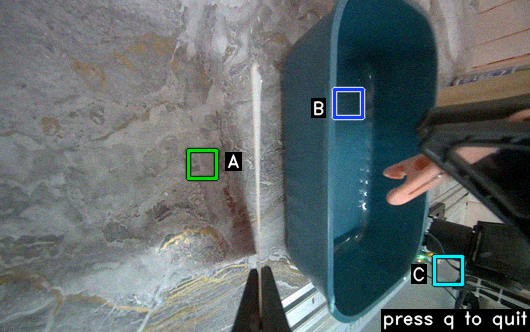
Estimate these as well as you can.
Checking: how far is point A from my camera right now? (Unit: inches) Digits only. 5.6
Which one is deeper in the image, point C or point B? point C
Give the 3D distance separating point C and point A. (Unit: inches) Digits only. 28.3
